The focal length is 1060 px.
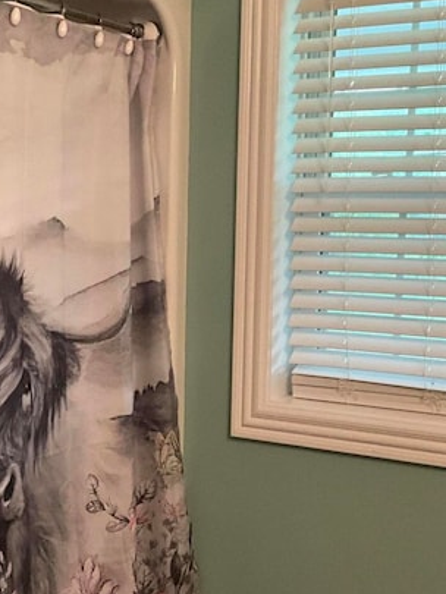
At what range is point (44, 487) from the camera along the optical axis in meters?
1.99

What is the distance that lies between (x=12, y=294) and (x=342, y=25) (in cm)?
87

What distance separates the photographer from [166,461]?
7.42 feet

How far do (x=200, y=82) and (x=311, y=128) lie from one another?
28 cm

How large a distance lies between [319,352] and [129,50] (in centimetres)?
74

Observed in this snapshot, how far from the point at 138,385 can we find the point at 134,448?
134 millimetres

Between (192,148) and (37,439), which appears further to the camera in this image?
(192,148)

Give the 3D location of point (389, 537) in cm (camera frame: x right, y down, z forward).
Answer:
(34, 49, 215)

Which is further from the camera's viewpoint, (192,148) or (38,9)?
(192,148)

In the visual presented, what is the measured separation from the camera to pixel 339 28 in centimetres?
218

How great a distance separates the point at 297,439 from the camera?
2229mm

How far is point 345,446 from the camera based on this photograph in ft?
7.13

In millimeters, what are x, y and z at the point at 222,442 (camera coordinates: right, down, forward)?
(-2, 322, 2338)

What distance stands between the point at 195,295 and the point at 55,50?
65 centimetres

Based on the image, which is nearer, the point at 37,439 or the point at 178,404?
the point at 37,439

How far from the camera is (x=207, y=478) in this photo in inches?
93.1

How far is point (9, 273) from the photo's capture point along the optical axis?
1897mm

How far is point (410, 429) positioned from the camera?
2.10m

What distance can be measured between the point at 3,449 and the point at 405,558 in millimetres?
840

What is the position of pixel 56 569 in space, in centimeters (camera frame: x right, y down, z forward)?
(-32, 52, 201)

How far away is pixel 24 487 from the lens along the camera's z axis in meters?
1.94
